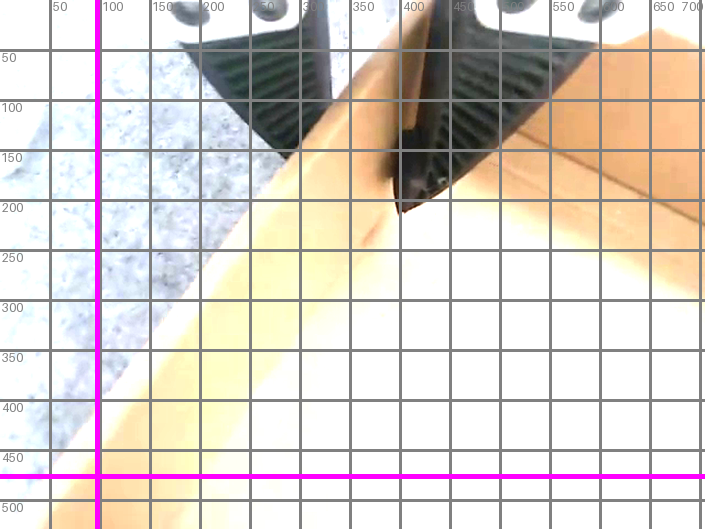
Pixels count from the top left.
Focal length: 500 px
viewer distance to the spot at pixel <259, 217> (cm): 9
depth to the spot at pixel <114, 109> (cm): 16
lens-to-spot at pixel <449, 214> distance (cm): 14
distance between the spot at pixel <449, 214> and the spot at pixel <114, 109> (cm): 11
